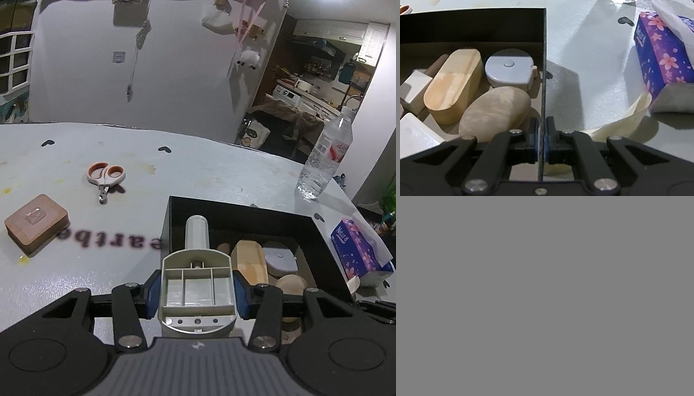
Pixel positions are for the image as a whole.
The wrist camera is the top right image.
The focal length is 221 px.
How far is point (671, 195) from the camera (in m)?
0.043
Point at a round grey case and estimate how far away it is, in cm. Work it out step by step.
Location: (508, 69)
Edge pixels: (484, 65), (533, 71)
Apparent size = sqrt((533 - 484)^2 + (71 - 65)^2) = 49 px
Real size ≈ 5.3 cm
Depth = focal length * real size / apparent size = 221 * 5.3 / 49 = 23.9 cm
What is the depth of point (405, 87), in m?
0.198
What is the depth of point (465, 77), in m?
0.207
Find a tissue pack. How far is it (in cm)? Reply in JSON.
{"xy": [680, 66], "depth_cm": 17.7}
